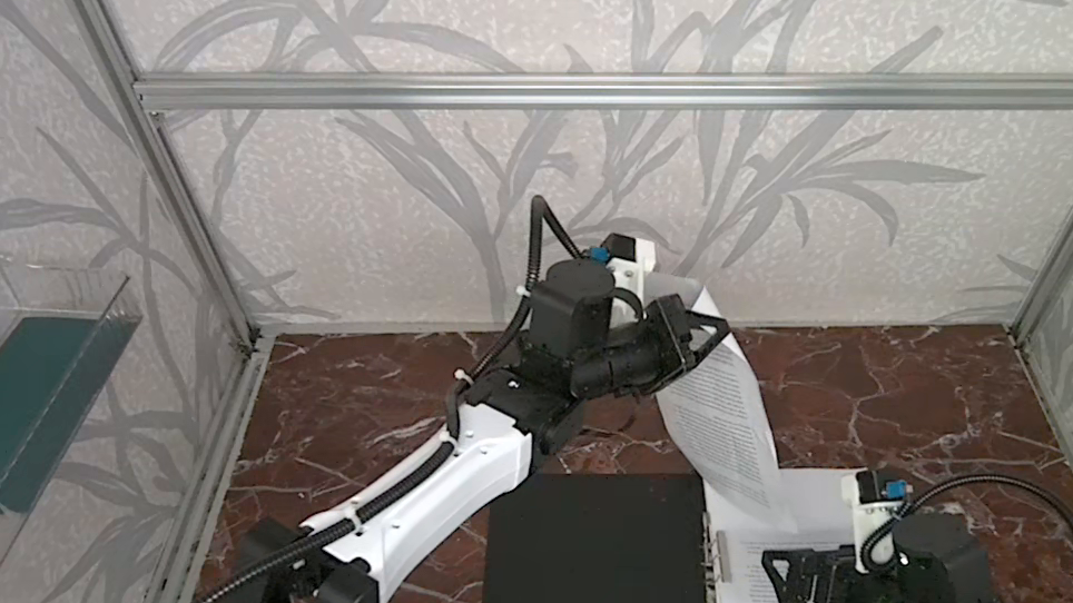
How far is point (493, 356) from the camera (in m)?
0.688
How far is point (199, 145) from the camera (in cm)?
103.0
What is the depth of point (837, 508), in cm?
103.7
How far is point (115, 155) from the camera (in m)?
0.962
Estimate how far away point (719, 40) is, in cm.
94.1
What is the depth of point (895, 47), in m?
0.955
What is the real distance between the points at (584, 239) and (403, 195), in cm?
25.4
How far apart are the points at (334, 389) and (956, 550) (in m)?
0.858
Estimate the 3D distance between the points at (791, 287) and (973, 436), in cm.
33.4
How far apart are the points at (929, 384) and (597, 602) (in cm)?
59.0
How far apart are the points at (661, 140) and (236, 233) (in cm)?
59.5
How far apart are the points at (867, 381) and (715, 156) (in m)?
0.393
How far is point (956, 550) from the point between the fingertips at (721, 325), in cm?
30.7
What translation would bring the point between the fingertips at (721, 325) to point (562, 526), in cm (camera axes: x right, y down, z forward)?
-16.6, 23.1, 20.7
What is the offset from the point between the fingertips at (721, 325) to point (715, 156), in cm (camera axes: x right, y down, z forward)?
2.9, -24.3, 25.3
